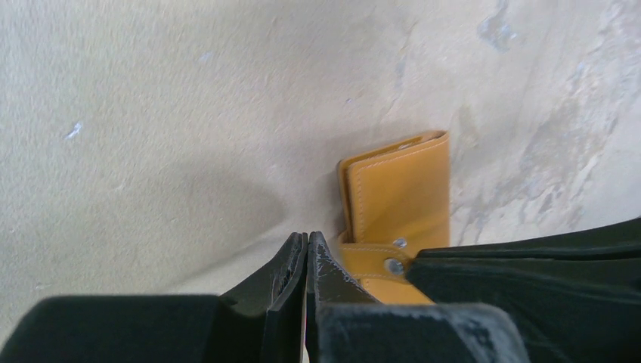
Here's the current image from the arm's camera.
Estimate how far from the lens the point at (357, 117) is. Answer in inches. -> ~6.8 in.
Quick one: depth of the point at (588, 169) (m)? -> ~0.313 m.
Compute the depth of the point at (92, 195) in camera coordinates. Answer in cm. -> ~12.3 cm.
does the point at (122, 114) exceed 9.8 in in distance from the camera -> No.
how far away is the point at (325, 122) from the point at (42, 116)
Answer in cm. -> ~11.1 cm.
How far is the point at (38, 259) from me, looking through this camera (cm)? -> ~12.0 cm.
